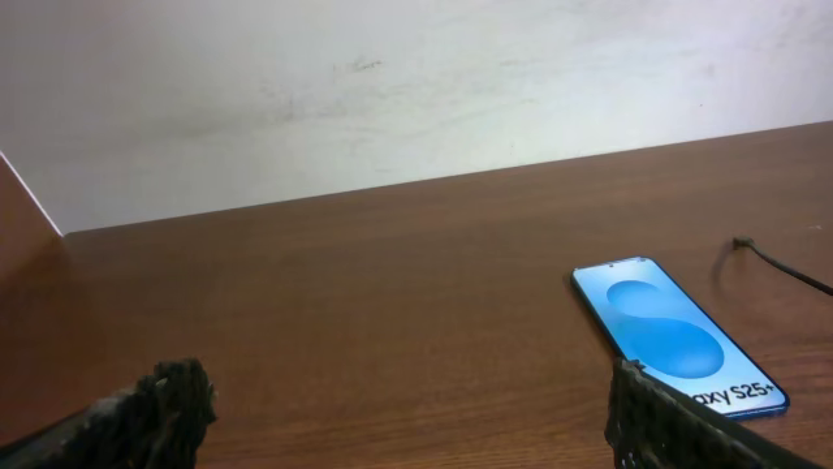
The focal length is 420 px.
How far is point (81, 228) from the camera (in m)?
0.650
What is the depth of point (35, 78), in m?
0.540
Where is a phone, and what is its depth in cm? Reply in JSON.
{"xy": [664, 332], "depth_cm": 30.6}
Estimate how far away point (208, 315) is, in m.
0.418
